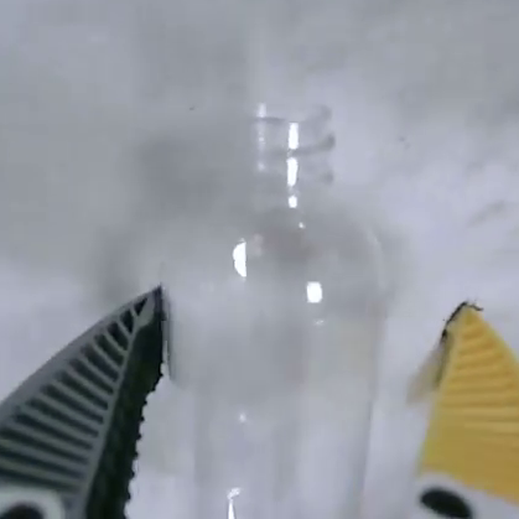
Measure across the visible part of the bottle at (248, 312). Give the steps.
Actual span ≈ 5.0 cm
Opposite edges: (171, 312), (382, 312)
Apparent span = 382 - 171 = 211 px
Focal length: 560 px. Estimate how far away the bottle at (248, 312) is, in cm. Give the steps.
Depth = focal length × actual span / apparent span = 560 × 5.0 / 211 = 13.3 cm
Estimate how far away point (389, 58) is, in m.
0.12
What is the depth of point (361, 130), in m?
0.12
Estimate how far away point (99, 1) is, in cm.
11.2
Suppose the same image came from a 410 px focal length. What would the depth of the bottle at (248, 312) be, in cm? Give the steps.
Depth = focal length × actual span / apparent span = 410 × 5.0 / 211 = 9.7 cm
